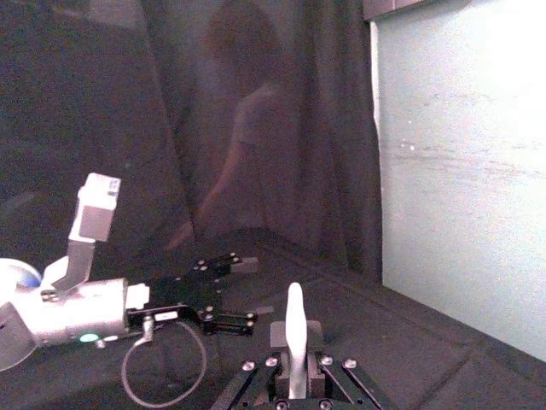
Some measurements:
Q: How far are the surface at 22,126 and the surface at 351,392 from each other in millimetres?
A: 762
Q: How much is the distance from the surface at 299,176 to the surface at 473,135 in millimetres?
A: 404
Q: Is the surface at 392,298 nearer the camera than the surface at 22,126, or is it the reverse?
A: surface at 392,298
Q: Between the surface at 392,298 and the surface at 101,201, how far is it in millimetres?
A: 440
